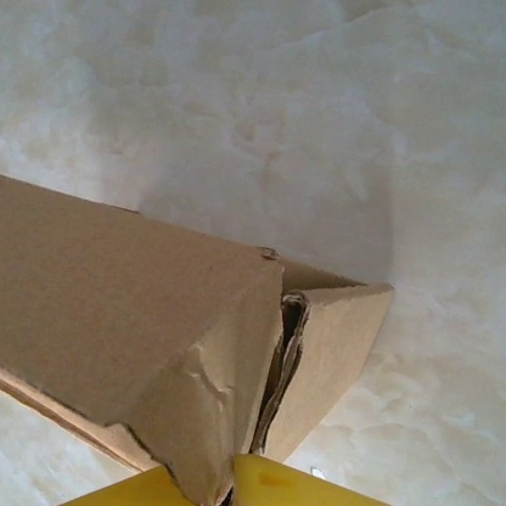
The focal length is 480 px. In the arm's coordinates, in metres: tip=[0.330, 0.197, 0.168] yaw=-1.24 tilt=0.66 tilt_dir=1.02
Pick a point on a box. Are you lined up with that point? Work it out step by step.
Box: at (186, 349)
Going straight down, the gripper lands at: (361, 380)
Error right in the picture: about 0.007 m (measured parallel to the ground, though from here the point appears left of the landing spot)
Error up in the picture: about 0.027 m
Picture right, in the arm's axes = (cos(yaw), sin(yaw)) = (cos(-1.24), sin(-1.24)) = (0.325, -0.946)
Picture up, in the arm's axes = (-sin(yaw), cos(yaw)) = (0.946, 0.325)
Move = error right * picture right + error up * picture up = 0.007 * (0.325, -0.946) + 0.027 * (0.946, 0.325) = (0.028, 0.002) m
Goal = tip + move = (0.330, 0.197) + (0.028, 0.002) = (0.358, 0.199) m
Distance to move = sqrt(0.028^2 + 0.002^2) = 0.028 m
Lined up (within 0.02 m)? 0.028 >= 0.02, so no
